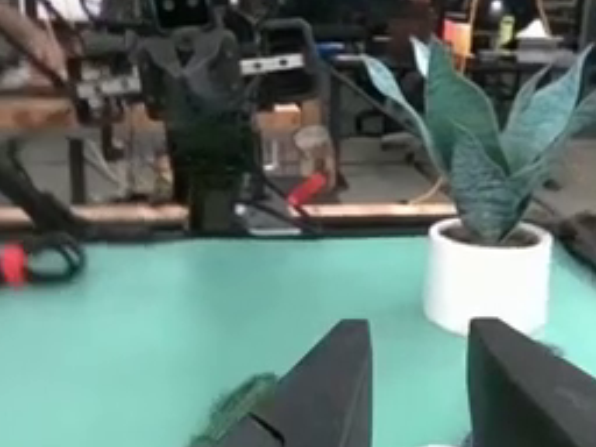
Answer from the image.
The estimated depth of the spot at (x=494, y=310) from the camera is fifty-six centimetres.
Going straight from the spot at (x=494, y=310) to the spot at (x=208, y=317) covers twenty-two centimetres.
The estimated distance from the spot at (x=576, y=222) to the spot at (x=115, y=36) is forty-eight centimetres.
